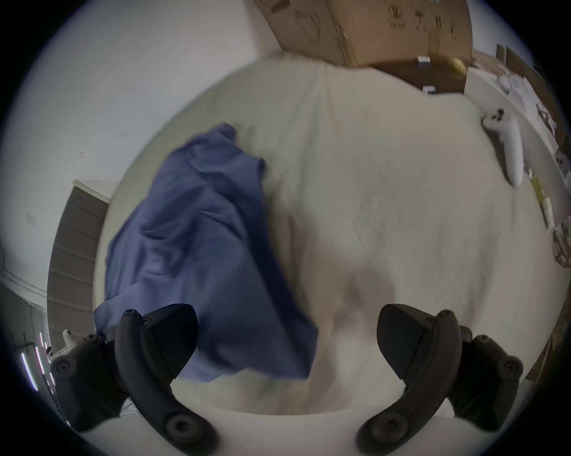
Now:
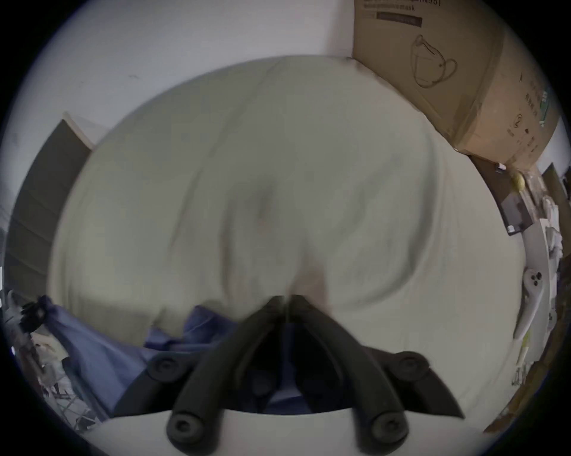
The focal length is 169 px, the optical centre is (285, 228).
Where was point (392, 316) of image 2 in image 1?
[271, 162]
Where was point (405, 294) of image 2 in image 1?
[280, 149]
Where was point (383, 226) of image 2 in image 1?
[263, 127]
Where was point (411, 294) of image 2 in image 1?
[285, 147]
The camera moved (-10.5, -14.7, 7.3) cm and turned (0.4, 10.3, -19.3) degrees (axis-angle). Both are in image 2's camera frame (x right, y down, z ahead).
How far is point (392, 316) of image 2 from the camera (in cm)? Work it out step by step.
In image 1: (271, 162)
Lens distortion: too large to triangulate
Depth by eye ≈ 10.3 cm
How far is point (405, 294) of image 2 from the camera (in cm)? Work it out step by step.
In image 1: (280, 149)
Lens distortion: too large to triangulate
Depth by eye ≈ 10.8 cm
